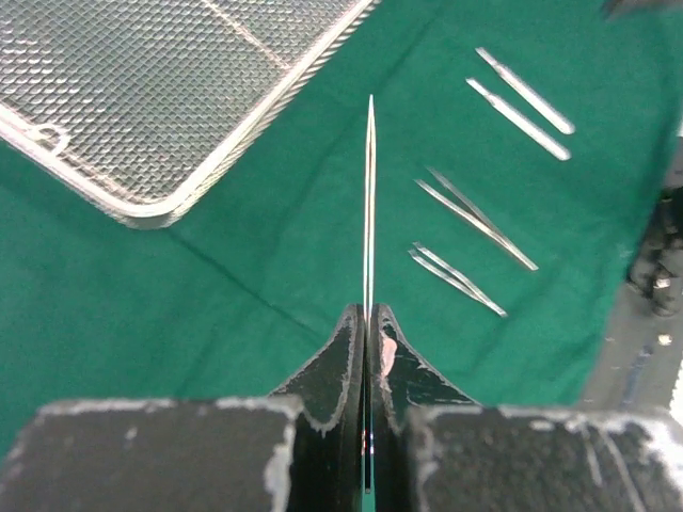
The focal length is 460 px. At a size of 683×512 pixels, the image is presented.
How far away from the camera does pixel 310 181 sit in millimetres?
358

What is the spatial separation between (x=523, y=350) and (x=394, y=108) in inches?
9.22

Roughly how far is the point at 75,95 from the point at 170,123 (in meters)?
0.061

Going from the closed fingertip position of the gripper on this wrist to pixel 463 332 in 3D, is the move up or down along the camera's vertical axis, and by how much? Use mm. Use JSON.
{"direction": "down", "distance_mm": 43}

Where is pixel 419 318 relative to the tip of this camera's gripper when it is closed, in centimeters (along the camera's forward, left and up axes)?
(21.2, -5.3, -3.0)

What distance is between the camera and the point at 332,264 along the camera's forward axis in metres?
0.349

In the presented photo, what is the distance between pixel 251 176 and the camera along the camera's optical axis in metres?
0.345

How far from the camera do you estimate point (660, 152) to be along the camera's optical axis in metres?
0.478

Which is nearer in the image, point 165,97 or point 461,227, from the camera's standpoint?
point 165,97

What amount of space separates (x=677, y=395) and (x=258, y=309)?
1.330 ft

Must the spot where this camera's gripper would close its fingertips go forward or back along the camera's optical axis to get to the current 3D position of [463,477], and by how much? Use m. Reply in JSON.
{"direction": "back", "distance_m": 0.119}

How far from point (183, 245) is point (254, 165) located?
3.09 inches

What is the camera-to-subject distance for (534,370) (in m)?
0.380

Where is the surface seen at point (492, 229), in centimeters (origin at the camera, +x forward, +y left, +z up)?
(39.7, -13.3, 2.3)

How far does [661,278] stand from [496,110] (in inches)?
9.28

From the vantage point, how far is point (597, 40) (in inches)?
19.12

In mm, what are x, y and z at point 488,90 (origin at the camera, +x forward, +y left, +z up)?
(427, -139, 157)

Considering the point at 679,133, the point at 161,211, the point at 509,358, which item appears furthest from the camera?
the point at 679,133

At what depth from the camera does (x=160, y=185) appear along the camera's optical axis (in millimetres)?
325

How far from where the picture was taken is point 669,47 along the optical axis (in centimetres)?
52.2

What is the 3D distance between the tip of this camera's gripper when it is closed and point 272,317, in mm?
190

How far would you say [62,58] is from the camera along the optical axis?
32.3 cm

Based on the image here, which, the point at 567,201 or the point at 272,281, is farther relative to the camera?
the point at 567,201

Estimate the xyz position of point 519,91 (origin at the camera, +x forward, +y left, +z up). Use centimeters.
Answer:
(43.8, -17.4, 16.1)

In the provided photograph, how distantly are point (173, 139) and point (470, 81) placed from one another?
26.6 cm

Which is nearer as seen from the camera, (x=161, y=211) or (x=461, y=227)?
(x=161, y=211)

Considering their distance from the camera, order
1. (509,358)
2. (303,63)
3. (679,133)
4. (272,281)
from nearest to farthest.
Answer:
(303,63), (272,281), (509,358), (679,133)
